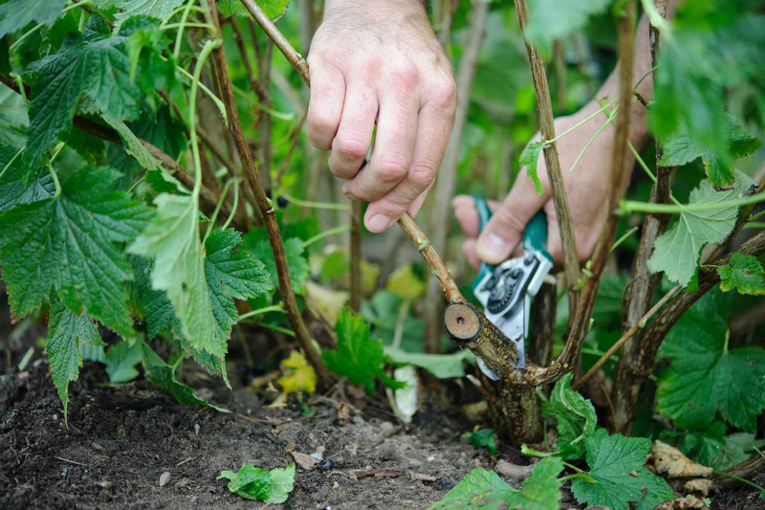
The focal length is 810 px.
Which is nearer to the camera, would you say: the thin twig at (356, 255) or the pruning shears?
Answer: The pruning shears.
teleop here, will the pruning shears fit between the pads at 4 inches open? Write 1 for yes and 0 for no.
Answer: 1
